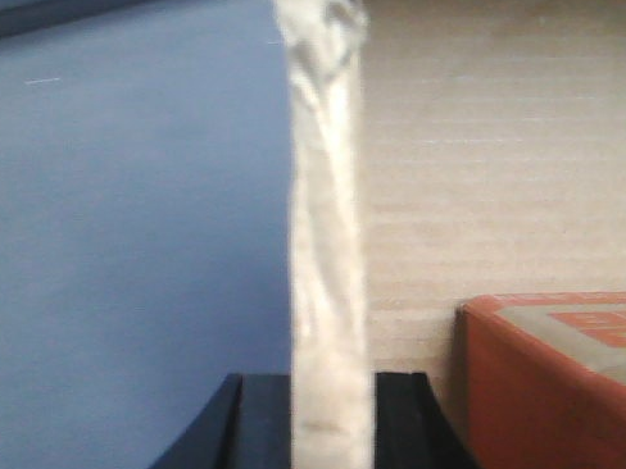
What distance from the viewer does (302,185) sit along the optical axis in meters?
0.078

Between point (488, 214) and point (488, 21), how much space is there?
75 mm

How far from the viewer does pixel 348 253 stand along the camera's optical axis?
0.259 feet

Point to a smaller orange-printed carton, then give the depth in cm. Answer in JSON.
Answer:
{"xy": [561, 444], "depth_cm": 14.4}

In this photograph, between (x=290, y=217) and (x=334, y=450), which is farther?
(x=290, y=217)

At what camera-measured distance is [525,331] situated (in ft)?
0.499

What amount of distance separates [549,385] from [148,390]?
40.2 cm

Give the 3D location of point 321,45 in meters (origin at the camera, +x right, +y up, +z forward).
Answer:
(0.001, 0.022, 0.075)

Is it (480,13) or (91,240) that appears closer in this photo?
(480,13)

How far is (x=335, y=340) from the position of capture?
0.078 meters

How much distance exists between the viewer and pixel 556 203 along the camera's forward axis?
0.255m

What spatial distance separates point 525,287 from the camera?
250 mm

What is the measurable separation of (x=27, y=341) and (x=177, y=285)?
0.405ft

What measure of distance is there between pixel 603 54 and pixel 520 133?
1.86 inches

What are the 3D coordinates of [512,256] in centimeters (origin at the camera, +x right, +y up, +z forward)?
(7.9, -0.9, 25.2)

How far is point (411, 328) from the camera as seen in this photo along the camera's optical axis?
24.5 centimetres

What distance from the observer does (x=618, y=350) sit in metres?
0.133
